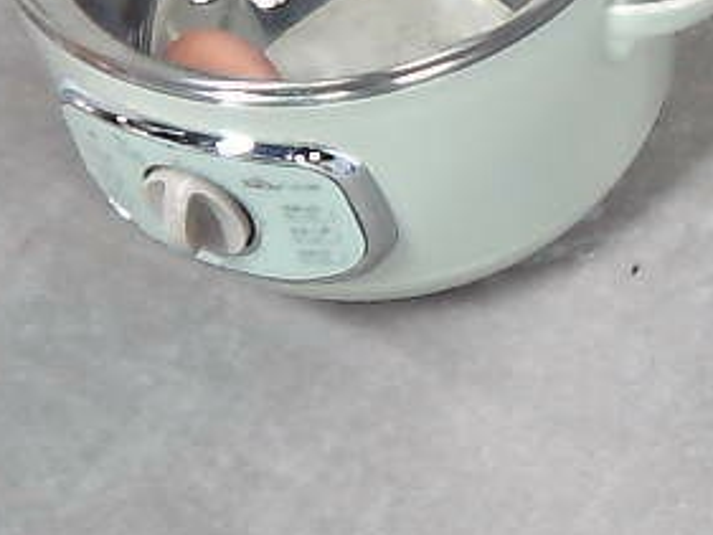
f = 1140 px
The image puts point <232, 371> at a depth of 19 inches.
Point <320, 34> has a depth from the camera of 21 inches.
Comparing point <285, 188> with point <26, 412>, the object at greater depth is point <26, 412>.
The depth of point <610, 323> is 18 inches.
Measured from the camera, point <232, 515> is 17 inches away.
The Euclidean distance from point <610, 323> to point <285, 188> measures 6 inches.
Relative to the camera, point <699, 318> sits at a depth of 17 inches.
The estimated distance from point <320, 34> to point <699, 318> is 8 inches.
